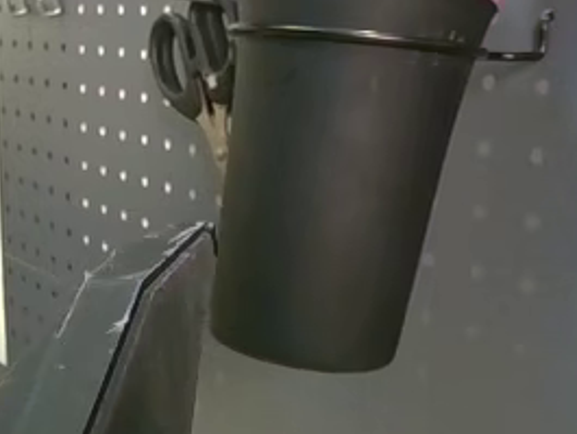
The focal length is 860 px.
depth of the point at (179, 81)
42.7 centimeters
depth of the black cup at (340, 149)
24.6 centimeters
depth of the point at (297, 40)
24.5 centimeters
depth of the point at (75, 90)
57.0 centimeters
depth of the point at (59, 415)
8.6 centimeters
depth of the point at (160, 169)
50.0 centimeters
